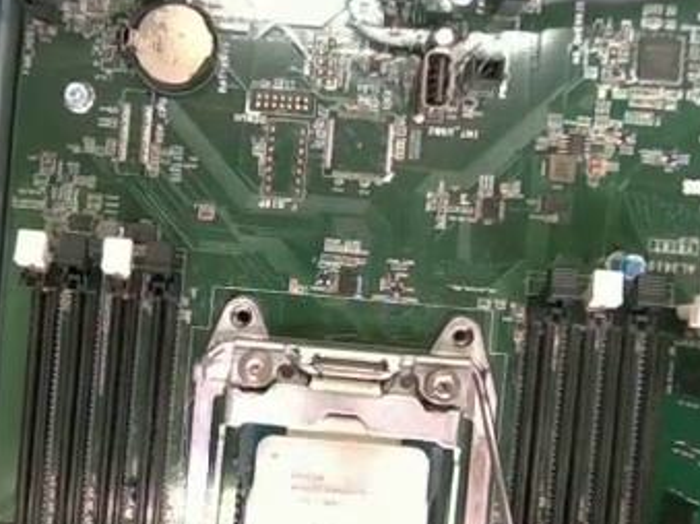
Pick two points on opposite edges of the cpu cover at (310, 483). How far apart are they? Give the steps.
Actual size ≈ 7.6 cm
Edges: (188, 476), (491, 495)
Size in the image = √((491 − 188)² + (495 − 476)²) = 304 px
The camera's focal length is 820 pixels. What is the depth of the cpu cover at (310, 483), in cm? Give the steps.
Distance from the camera = focal length × actual size / size in the image = 820 × 7.6 / 304 = 20.5 cm
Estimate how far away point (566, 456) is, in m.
0.203
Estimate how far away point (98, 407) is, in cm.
20.6
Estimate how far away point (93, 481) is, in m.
0.207
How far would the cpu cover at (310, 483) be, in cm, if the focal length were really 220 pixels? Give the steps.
Distance from the camera = focal length × actual size / size in the image = 220 × 7.6 / 304 = 5.5 cm
